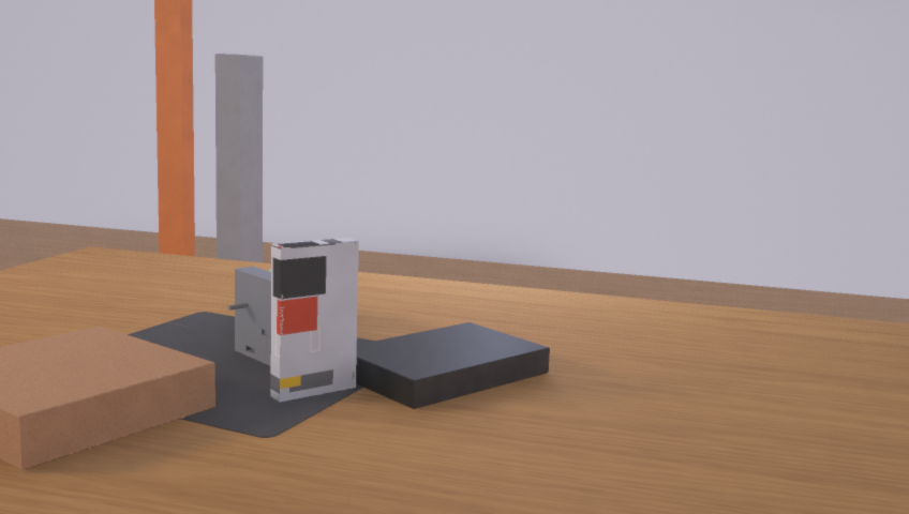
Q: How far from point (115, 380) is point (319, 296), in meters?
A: Approx. 0.196 meters
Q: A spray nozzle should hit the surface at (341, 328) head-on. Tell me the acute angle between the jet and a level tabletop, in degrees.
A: Approx. 0°
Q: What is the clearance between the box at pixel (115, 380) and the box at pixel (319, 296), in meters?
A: Approx. 0.056 meters
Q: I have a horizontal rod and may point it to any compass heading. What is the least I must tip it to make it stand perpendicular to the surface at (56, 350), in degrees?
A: Approx. 90°
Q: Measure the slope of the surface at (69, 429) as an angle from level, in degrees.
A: Approx. 90°
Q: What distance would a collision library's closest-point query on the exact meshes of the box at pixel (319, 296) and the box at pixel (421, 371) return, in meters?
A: Approx. 0.005 meters
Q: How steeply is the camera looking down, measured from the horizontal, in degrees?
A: Approx. 11°
